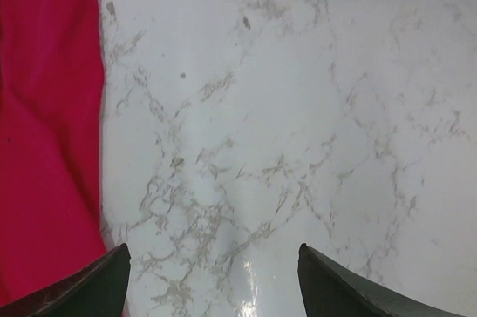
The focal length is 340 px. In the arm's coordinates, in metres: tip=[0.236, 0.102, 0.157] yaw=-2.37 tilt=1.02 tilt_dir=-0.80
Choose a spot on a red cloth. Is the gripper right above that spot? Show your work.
Red cloth: at (22, 76)
Going straight down, the gripper lands at: (213, 256)
Error right in the picture ≈ -0.165 m
Error up in the picture ≈ 0.155 m
Picture right, in the arm's axes = (cos(yaw), sin(yaw)) = (cos(-2.37), sin(-2.37)) = (-0.717, -0.697)
Picture up, in the arm's axes = (-sin(yaw), cos(yaw)) = (0.697, -0.717)
Move = error right · picture right + error up · picture up = -0.165 · (-0.717, -0.697) + 0.155 · (0.697, -0.717) = (0.226, 0.004) m
New position = tip + move = (0.236, 0.102) + (0.226, 0.004) = (0.462, 0.106) m
Length of the move = √(0.226² + 0.004²) = 0.226 m
Lined up (within 0.02 m)? 0.226 ≥ 0.02, so no
